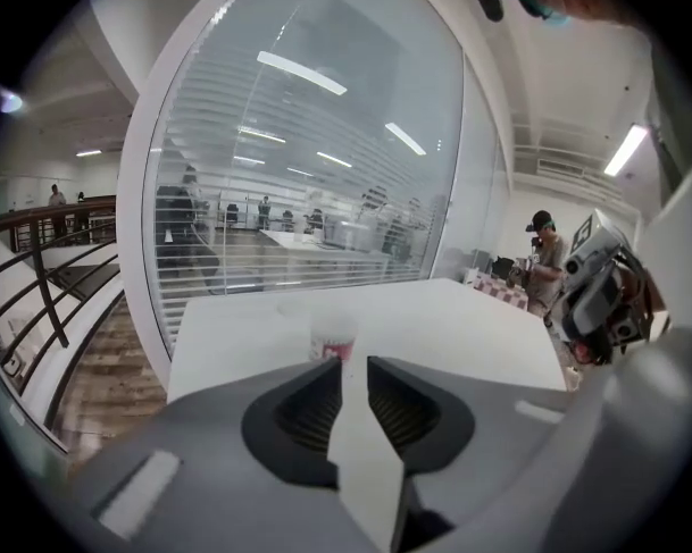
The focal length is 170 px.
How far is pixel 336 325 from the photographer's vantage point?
190 mm

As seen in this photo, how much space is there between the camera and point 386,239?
1.927 ft

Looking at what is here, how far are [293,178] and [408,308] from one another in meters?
0.432

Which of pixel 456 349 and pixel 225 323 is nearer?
pixel 225 323

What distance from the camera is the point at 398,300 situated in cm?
48.9

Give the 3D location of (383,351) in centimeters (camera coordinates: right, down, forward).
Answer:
(5.9, 11.9, 25.5)

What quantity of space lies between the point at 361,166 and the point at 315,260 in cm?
29.9

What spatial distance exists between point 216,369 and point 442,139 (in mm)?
1027

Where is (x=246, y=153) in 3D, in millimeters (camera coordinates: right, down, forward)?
(-201, -245, 271)

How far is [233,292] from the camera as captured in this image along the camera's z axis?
0.345 m

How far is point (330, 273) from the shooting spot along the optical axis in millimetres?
491

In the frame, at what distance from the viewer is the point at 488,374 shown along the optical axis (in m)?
0.216

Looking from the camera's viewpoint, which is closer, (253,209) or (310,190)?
(253,209)

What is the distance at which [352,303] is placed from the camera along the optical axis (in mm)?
410

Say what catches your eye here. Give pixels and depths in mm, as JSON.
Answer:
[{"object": "container", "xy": [333, 338], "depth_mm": 177}]

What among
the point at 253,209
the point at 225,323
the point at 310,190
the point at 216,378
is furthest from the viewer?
the point at 310,190

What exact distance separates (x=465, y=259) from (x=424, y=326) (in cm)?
116.9

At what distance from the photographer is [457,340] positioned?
1.037 ft
